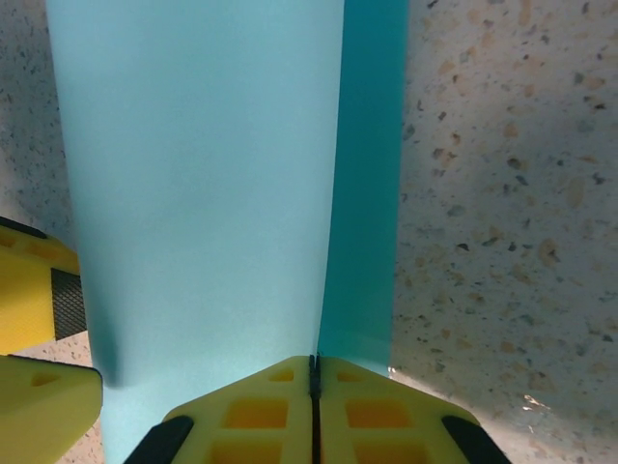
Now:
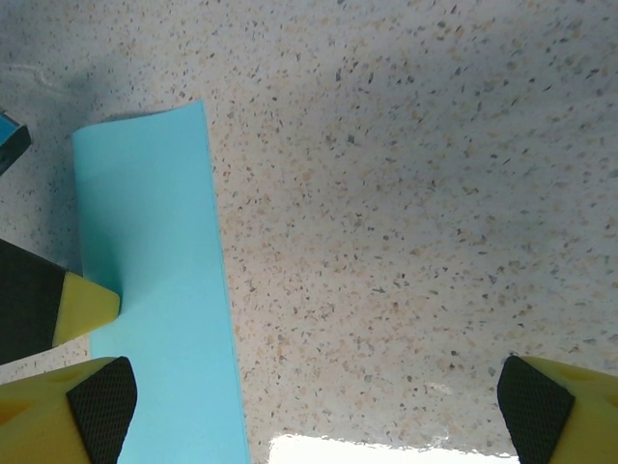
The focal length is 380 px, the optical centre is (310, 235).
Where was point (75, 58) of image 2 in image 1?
out of view
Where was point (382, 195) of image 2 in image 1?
out of view
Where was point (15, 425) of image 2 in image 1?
on the gripper
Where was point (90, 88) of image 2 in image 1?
out of view
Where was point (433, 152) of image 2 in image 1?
out of view
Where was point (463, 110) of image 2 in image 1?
out of view
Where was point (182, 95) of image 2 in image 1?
out of view
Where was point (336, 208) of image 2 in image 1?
out of view
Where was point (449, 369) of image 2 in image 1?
out of view
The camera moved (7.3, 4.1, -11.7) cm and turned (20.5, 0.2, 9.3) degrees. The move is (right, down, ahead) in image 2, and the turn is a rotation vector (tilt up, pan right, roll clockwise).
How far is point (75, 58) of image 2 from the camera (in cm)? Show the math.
In image 1: out of view, so can't triangulate
Depth ~ 26.7 cm
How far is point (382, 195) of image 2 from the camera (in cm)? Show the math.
In image 1: out of view, so can't triangulate
Depth ~ 16.4 cm
